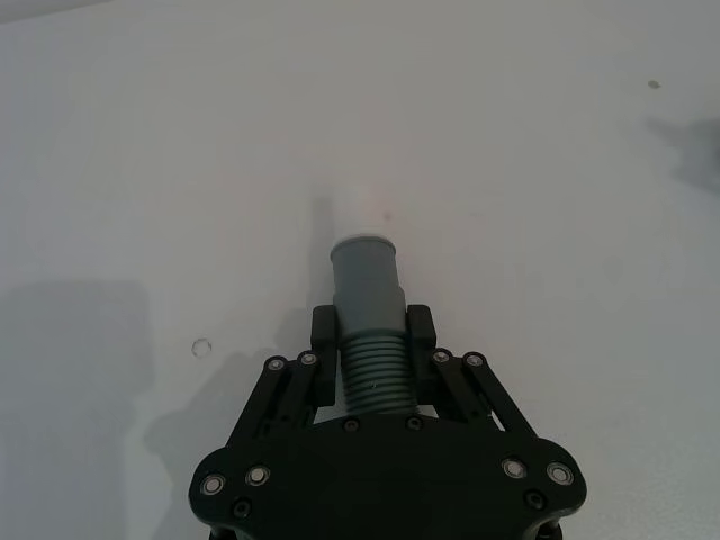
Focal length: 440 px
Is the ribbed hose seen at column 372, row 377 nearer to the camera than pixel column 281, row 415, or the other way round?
pixel column 281, row 415
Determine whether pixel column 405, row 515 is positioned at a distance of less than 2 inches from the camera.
no
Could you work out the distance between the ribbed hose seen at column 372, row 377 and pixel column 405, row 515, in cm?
5.9
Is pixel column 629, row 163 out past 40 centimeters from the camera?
no
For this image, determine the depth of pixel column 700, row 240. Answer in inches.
8.1
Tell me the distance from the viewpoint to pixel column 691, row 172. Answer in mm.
221
